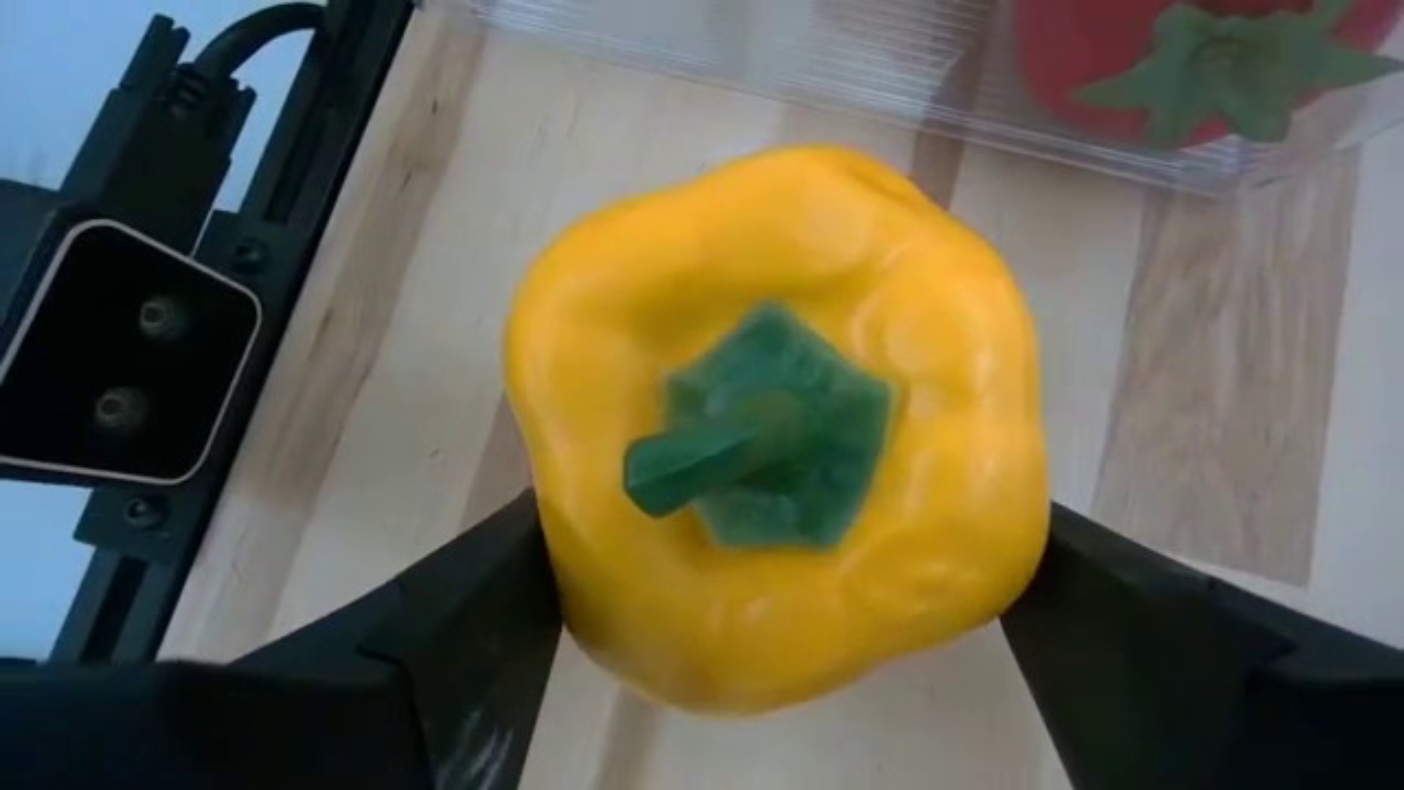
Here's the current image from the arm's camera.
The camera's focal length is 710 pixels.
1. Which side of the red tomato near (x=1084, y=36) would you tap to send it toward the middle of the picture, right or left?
right
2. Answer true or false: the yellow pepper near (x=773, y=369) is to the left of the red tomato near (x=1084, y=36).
true
